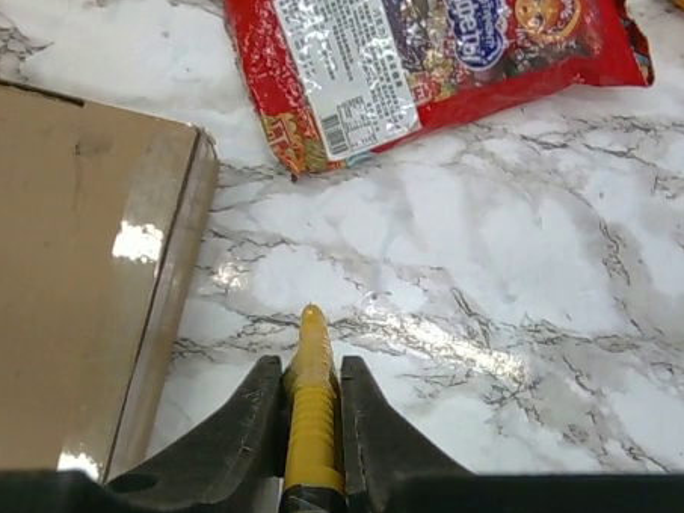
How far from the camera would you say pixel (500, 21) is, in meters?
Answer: approx. 0.339 meters
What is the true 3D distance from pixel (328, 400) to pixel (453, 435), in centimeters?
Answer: approx. 26.0 centimeters
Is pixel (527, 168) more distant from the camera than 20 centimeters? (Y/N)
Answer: Y
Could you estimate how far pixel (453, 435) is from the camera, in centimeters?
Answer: approx. 35.6 centimeters
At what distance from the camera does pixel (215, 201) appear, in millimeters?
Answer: approx. 371 millimeters
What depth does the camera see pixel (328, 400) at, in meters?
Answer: approx. 0.119 meters
